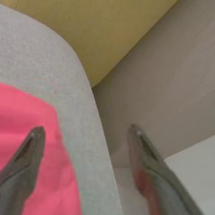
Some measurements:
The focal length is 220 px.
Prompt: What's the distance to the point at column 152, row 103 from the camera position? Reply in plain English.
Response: Measured from the camera, the point at column 152, row 103 is 50.3 cm away.

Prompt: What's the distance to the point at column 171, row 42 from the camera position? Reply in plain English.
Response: Measured from the camera, the point at column 171, row 42 is 48.3 cm away.

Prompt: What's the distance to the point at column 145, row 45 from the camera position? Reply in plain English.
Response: Measured from the camera, the point at column 145, row 45 is 53.4 cm away.

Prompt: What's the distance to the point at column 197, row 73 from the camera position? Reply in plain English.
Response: Measured from the camera, the point at column 197, row 73 is 43.2 cm away.

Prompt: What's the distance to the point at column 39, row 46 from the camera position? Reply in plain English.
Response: Measured from the camera, the point at column 39, row 46 is 27.9 cm away.

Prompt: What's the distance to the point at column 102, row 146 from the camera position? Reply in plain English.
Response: Measured from the camera, the point at column 102, row 146 is 25.8 cm away.

